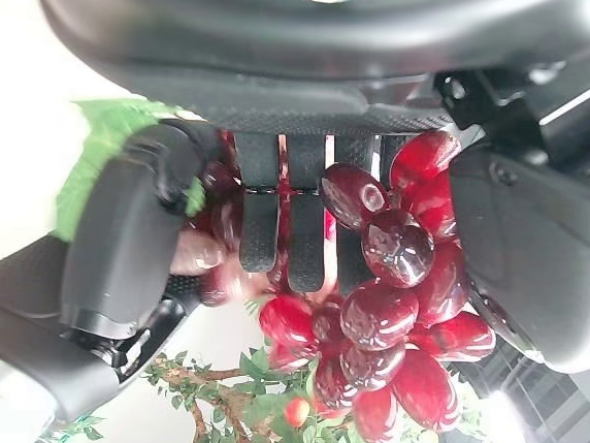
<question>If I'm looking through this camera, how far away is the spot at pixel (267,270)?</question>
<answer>135 mm</answer>
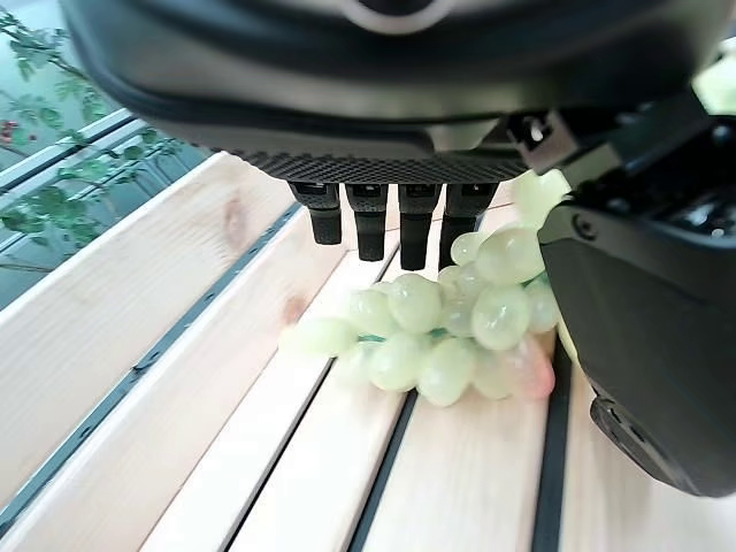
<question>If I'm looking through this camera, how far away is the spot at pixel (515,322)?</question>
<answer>138 mm</answer>
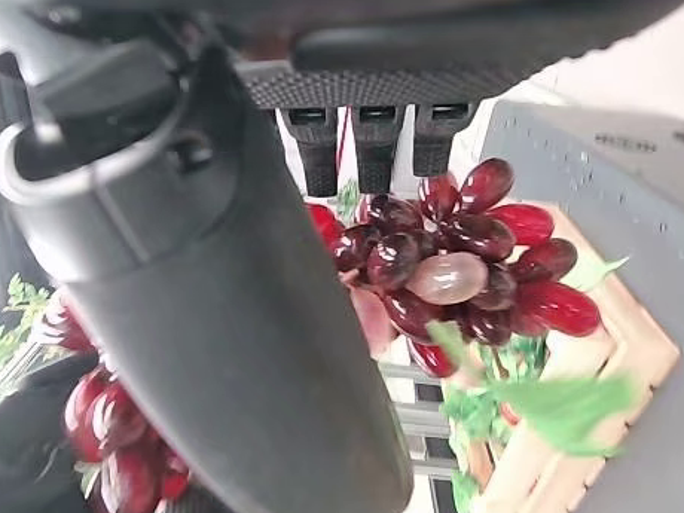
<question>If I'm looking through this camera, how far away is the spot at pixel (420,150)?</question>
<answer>137 mm</answer>
